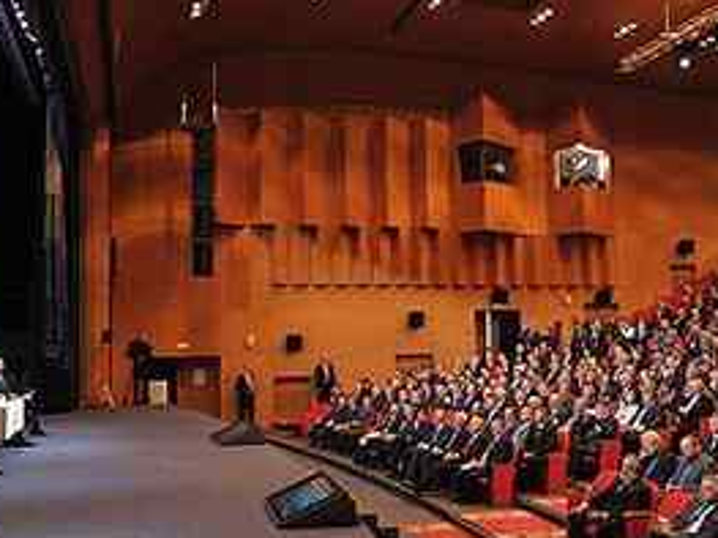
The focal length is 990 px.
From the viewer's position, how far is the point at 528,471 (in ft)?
29.1

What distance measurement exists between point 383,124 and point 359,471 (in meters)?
7.85

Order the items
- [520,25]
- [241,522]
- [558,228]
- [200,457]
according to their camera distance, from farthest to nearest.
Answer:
[558,228] > [520,25] > [200,457] > [241,522]

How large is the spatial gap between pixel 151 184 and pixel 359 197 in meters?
3.52

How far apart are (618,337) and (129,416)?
23.3 feet

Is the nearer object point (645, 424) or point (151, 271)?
point (645, 424)

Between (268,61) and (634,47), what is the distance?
5.99 m

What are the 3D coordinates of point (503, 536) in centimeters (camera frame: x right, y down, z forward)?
(104, 193, 731)

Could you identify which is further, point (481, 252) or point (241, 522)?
point (481, 252)

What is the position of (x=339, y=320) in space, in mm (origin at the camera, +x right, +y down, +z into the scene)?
(-336, 869, 16734)

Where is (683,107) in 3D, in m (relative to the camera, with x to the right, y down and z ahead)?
(6.18, -3.08, 19.25)

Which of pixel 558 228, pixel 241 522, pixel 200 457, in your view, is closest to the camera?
pixel 241 522

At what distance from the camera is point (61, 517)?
5.09 meters

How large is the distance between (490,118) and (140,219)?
20.5 feet

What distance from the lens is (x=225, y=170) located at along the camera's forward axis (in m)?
16.1

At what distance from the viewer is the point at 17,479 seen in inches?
259

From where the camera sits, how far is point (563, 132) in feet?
59.2

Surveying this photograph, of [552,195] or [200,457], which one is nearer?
[200,457]

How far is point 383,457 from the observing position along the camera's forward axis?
10721 millimetres

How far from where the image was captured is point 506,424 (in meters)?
9.16

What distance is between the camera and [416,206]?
17383 mm

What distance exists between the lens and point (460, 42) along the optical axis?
1619 cm

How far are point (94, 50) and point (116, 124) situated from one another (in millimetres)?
4532
